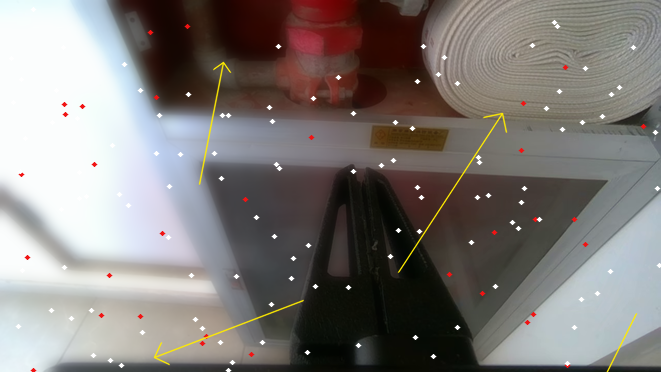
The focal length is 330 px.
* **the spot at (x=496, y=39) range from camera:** 36 centimetres
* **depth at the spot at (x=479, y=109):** 41 centimetres
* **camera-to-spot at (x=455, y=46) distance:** 37 centimetres
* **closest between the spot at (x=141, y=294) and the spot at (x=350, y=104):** The spot at (x=350, y=104)
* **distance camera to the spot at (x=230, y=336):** 115 centimetres
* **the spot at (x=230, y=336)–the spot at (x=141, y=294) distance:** 36 centimetres
